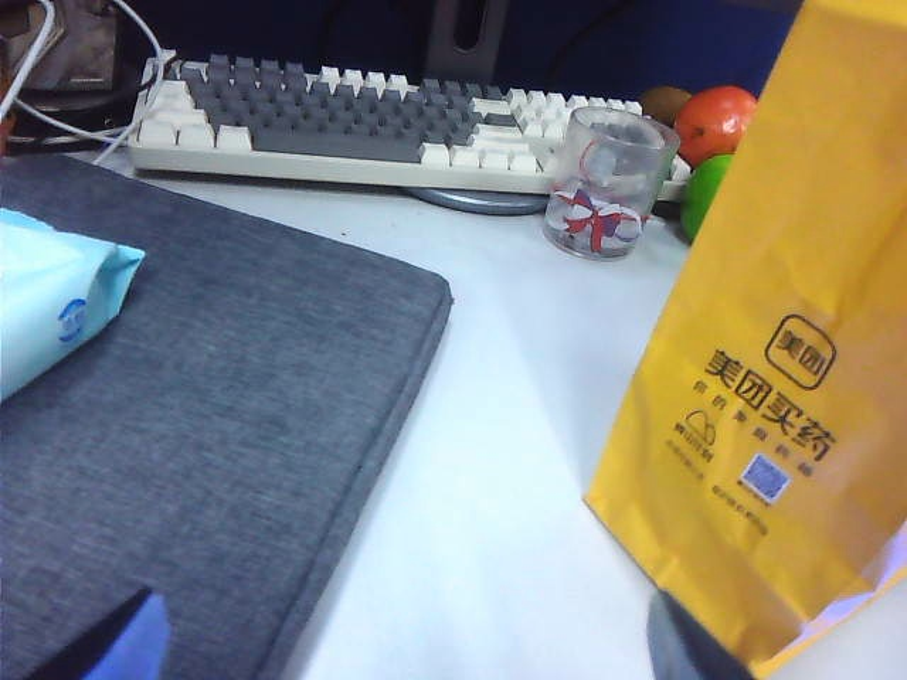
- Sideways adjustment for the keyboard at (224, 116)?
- Left by 16.6cm
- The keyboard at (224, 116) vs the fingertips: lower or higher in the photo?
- Higher
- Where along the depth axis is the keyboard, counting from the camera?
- Roughly 45.9cm
